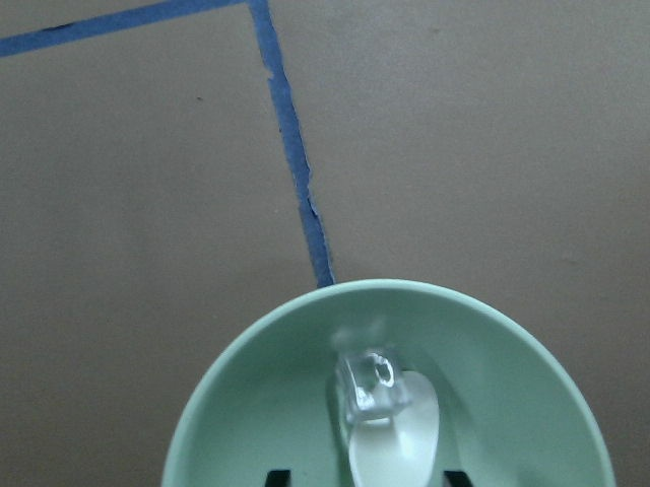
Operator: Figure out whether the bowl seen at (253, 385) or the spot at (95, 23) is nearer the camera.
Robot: In the comparison between the spot at (95, 23) and the bowl seen at (253, 385), the closer to the camera is the bowl seen at (253, 385).
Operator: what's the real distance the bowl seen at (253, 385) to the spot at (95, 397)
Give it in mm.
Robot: Straight-line distance, the bowl seen at (253, 385) to the spot at (95, 397): 77 mm.
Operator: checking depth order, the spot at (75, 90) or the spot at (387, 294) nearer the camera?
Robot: Between the spot at (75, 90) and the spot at (387, 294), the lens is nearest to the spot at (387, 294).
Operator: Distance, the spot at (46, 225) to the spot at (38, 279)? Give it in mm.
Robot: The real-world distance between the spot at (46, 225) and the spot at (38, 279) is approximately 24 mm.
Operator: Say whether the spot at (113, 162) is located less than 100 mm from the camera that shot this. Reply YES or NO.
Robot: NO
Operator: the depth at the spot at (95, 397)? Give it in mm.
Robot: The estimated depth of the spot at (95, 397) from the camera is 198 mm.
